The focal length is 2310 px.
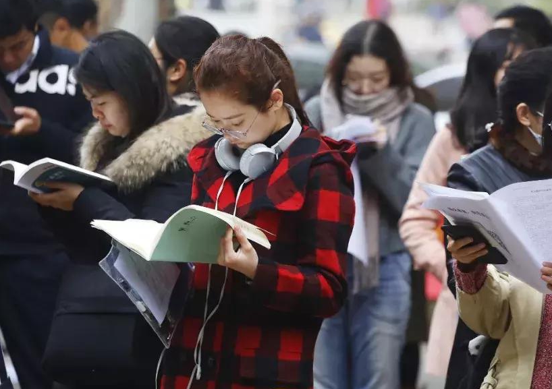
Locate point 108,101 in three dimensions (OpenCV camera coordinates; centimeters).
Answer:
(-54, -30, 744)

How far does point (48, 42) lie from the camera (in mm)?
9940

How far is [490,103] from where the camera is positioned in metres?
8.94

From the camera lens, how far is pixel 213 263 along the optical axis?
5893 mm

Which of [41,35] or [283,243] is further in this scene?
[41,35]

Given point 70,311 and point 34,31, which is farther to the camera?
point 34,31

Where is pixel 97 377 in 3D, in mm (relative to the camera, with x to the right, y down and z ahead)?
(-532, 546, 6893)

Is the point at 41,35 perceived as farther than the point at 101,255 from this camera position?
Yes

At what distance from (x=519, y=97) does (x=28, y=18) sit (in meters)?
3.14

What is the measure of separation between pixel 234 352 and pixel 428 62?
31.8m

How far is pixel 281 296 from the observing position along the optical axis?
564 cm

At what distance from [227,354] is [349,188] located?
1.77 feet

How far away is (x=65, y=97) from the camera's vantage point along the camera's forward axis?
32.1 ft

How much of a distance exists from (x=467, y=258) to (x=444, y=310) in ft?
10.9

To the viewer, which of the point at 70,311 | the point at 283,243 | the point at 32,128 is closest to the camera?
the point at 283,243

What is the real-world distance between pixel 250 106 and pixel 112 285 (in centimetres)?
133

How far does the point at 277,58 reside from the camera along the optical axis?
241 inches

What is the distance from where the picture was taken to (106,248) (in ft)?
23.9

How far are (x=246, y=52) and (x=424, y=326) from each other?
492 cm

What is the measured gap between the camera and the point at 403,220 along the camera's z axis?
942 centimetres

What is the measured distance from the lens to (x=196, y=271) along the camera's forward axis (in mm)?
6132

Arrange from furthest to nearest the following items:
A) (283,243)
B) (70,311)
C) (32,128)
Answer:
1. (32,128)
2. (70,311)
3. (283,243)

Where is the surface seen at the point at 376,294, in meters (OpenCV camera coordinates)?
(0.43, 0.43, 9.89)
